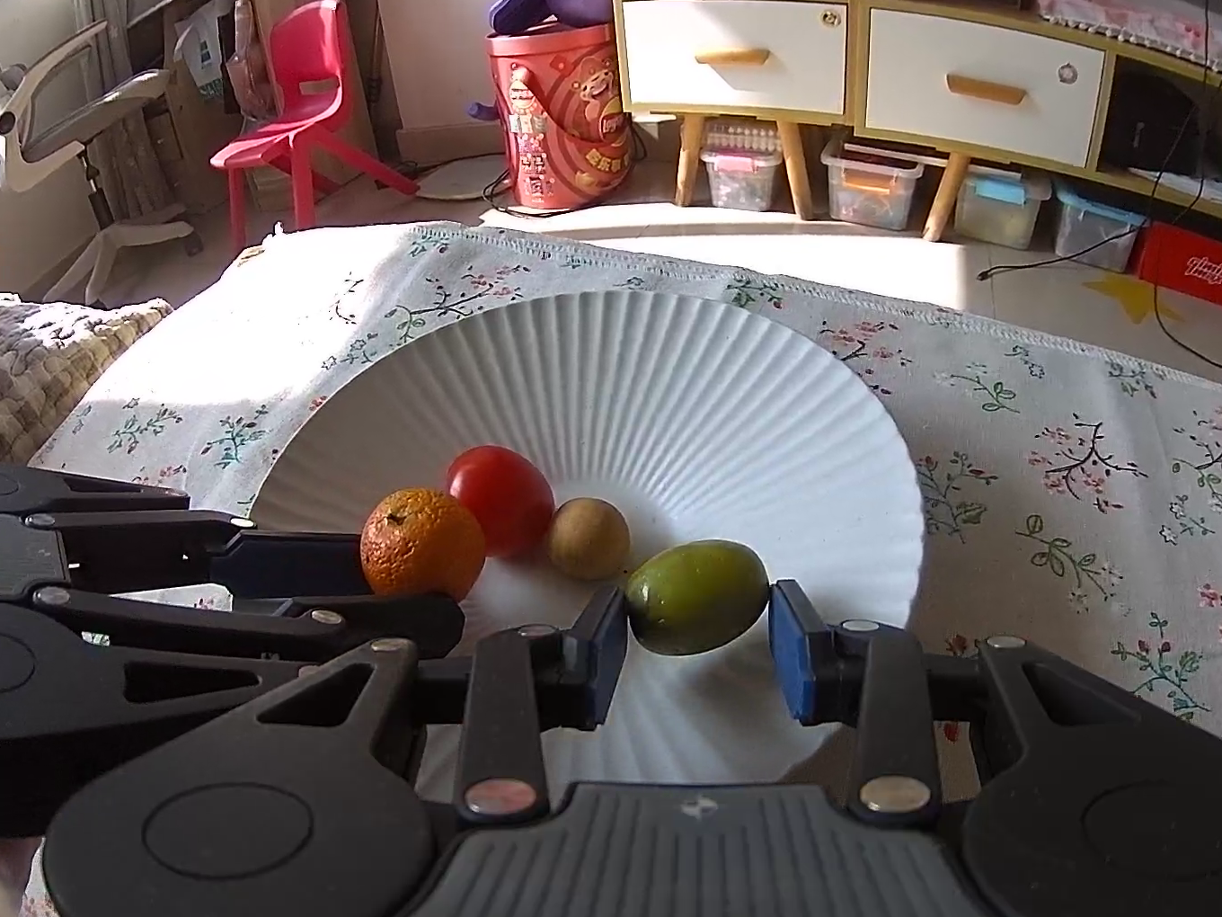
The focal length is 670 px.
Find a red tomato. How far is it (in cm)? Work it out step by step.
Position in the image: (500, 485)
Edges: (473, 447), (534, 546)
Size in pixels = sqrt((534 - 473)**2 + (546 - 447)**2) = 116 px
Actual size ~ 3.7 cm
Distance from the camera = focal length * actual size / size in pixels = 670 * 3.7 / 116 = 21.4 cm
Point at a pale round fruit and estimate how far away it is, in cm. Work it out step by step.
Position in the image: (589, 538)
Edges: (546, 538), (629, 538)
Size in pixels = 629 - 546 = 83 px
Actual size ~ 2.5 cm
Distance from the camera = focal length * actual size / size in pixels = 670 * 2.5 / 83 = 20.2 cm
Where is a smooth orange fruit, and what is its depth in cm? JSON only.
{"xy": [424, 542], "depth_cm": 16.2}
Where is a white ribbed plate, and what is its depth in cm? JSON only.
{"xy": [694, 413], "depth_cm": 23.8}
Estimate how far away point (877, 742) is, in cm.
6.6
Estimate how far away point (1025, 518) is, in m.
0.229
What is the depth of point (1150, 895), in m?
0.036
